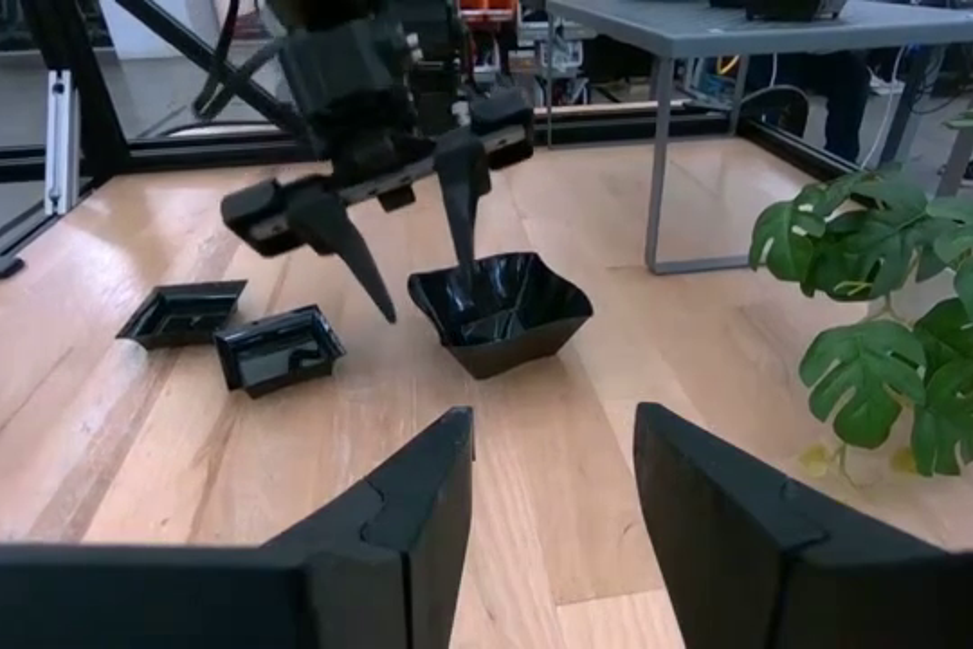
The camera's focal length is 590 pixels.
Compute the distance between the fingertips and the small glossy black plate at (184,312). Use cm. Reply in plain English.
That's about 33.2 cm.
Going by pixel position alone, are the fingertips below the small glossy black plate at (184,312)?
Yes.
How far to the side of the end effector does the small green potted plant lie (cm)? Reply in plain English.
Roughly 16.7 cm right for the small green potted plant.
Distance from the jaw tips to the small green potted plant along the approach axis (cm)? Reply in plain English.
Still 11.9 cm.
